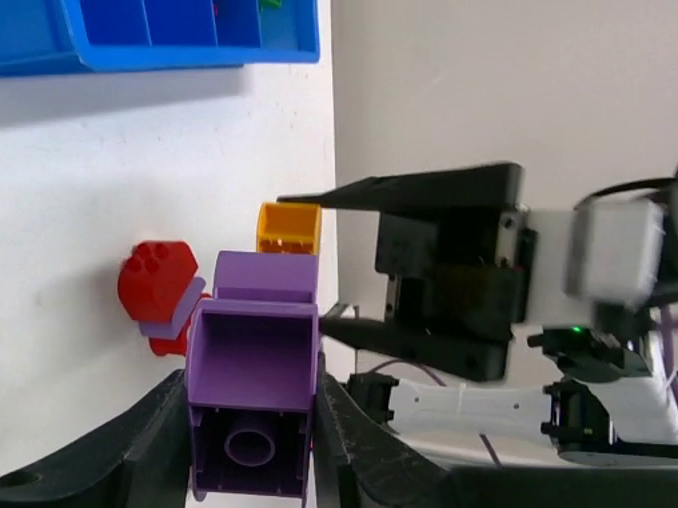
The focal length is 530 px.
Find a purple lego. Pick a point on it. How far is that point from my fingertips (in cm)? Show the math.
Where the fingertips would meet: at (252, 384), depth ≈ 14.9 cm
Purple lego: at (152, 330), depth ≈ 41.5 cm
Forward = object depth - fingertip depth = 41.5 - 14.9 = 26.6 cm
Right of the fingertips ≈ -8.9 cm
Down from the fingertips ≈ -1.3 cm
Straight-line distance = sqrt(forward^2 + right^2 + down^2) = sqrt(26.6^2 + (-8.9)^2 + (-1.3)^2) = 28.1 cm
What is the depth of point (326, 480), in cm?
10.2
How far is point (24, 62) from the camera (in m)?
0.250
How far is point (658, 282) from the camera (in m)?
0.279
